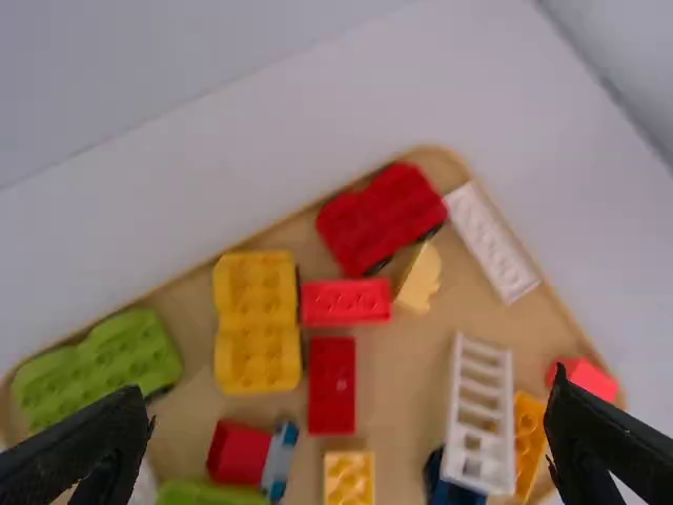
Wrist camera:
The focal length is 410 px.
Question: In gripper-forward terms, how far away is the red brick at x=333, y=386 from the tips (centimetres)? Reply in plain English.
Answer: Looks like 14.0 cm.

Question: In gripper-forward terms, how far away is the yellow brick at x=347, y=479 from the tips (centimetres)? Reply in plain English.
Answer: Looks like 10.2 cm.

Question: The yellow brick at x=347, y=479: does the gripper go up or down in its camera picture to point straight at it? Reply in plain English.
Answer: Needs to go down.

Question: Relative to the gripper, how far over to the left or right is the red brick at x=333, y=386 (centimetres)? Reply in plain English.
Answer: It's 0.8 cm left.

